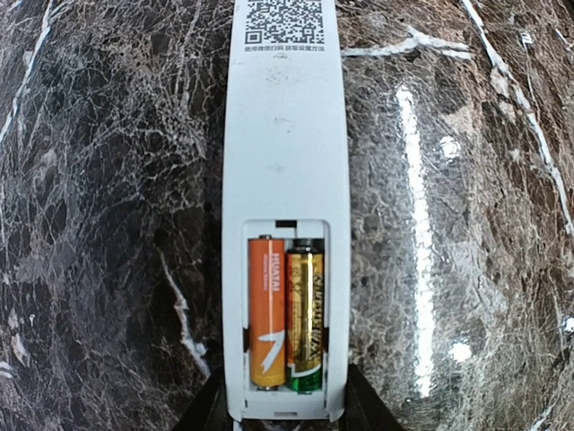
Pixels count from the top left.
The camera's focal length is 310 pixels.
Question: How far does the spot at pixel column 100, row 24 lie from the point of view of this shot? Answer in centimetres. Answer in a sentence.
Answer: Along the camera's viewing axis, the spot at pixel column 100, row 24 is 11.5 centimetres out.

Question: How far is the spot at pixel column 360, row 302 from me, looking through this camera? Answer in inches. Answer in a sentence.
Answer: From the viewpoint of this photo, the spot at pixel column 360, row 302 is 3.9 inches away.

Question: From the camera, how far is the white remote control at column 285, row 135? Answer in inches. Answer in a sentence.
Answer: In camera coordinates, the white remote control at column 285, row 135 has a depth of 3.3 inches.

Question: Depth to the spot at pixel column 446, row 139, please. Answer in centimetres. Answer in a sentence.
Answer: Looking through the camera, the spot at pixel column 446, row 139 is about 10.3 centimetres away.

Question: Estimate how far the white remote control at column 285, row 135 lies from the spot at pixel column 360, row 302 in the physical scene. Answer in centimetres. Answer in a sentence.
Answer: The 3D distance between the spot at pixel column 360, row 302 and the white remote control at column 285, row 135 comes to 6.0 centimetres.

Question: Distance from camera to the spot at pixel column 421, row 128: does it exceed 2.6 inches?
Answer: Yes

